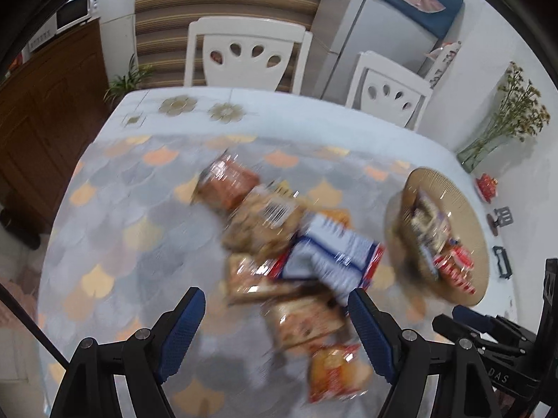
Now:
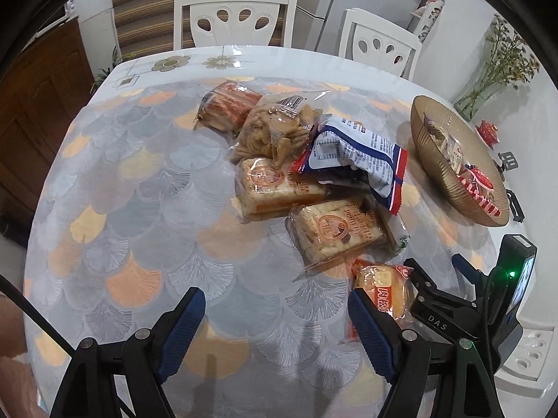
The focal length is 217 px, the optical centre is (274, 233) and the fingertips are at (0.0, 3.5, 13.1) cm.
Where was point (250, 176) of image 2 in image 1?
[235, 274]
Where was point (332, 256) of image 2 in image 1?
[294, 344]
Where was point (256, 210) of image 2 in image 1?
[238, 299]
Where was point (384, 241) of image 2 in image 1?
[342, 330]
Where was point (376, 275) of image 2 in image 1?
[327, 358]
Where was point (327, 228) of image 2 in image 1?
[292, 324]
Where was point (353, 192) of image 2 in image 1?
[322, 291]
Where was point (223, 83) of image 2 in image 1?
[222, 155]
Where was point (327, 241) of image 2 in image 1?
[291, 333]
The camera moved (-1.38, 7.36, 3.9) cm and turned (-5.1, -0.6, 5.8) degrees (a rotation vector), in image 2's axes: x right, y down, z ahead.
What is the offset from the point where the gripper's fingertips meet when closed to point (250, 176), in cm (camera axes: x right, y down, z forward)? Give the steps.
Same point in image 1: (235, 274)
Lens distortion: small
With the camera's turn undone = (235, 274) rotated by (5.1, 0.6, -5.8) degrees = (241, 258)
Parallax in y = 258 − 176 = 82 px
Pixels from centre = 258 − 233 = 25 px
Depth = (focal length × move down − pixels from centre × move ahead) / parallax = (217 × 7.36 − 25 × 3.9) / 82 = (1597.12 − 97.5) / 82 = 1499.62 / 82 = 18.3 cm
Right of the camera = (x − centre x) × depth / focal length = (250 − 274) × 18.3 / 217 = -2.0 cm
Down from the camera = (y − centre y) × depth / focal length = (176 − 233) × 18.3 / 217 = -4.8 cm
Offset = (right, down, depth) − fingertips = (-2.0, -4.8, 18.3) − (0.0, 3.5, 13.1) = (-2.0, -8.3, 5.2) cm
Is that point where the fingertips would close? no
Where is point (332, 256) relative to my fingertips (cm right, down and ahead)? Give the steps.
Same point in image 1: (294, 344)
Lens distortion: too large to triangulate
Estimated depth ≈ 16.8 cm
Right of the camera = (x − centre x) × depth / focal length = (332 − 274) × 16.8 / 217 = 4.5 cm
Down from the camera = (y − centre y) × depth / focal length = (256 − 233) × 16.8 / 217 = 1.8 cm
Offset = (right, down, depth) − fingertips = (4.5, 1.8, 16.8) − (0.0, 3.5, 13.1) = (4.5, -1.7, 3.7) cm
Is that point where the fingertips would close? no
